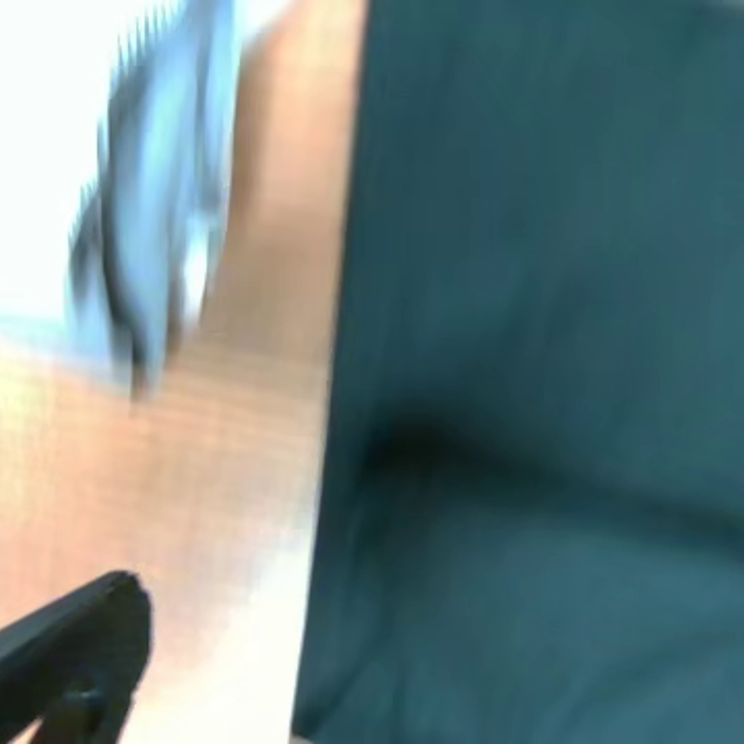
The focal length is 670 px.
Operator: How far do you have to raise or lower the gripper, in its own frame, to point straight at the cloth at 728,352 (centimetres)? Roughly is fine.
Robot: 3 down
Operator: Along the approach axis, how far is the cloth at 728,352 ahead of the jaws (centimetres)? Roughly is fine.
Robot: 15
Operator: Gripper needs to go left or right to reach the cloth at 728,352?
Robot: right
